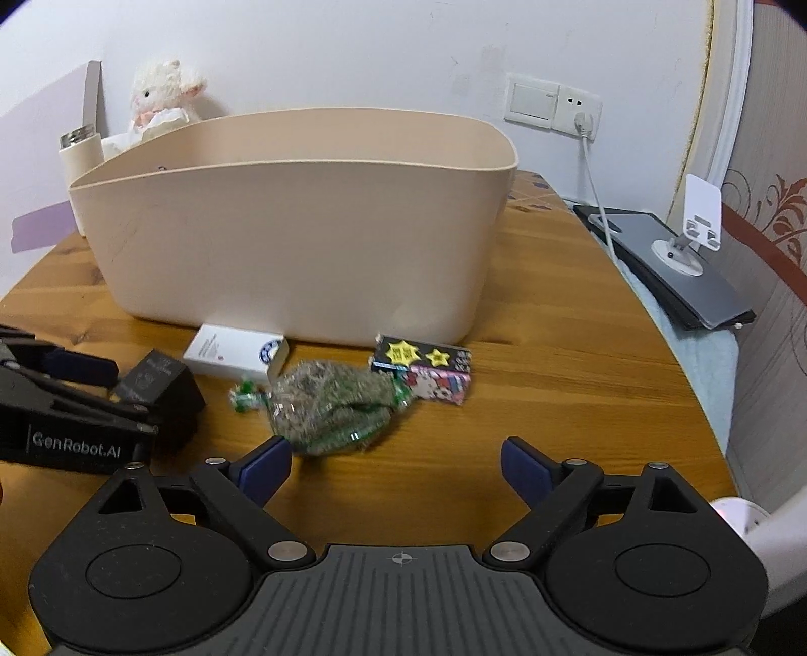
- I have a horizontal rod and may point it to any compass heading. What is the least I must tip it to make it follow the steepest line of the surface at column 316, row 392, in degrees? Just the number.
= 22
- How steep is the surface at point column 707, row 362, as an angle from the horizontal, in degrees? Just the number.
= 46
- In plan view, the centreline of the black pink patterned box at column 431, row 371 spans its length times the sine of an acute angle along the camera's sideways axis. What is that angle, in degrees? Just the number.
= 83
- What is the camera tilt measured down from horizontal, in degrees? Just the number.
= 40
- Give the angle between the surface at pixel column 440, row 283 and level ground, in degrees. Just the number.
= 86
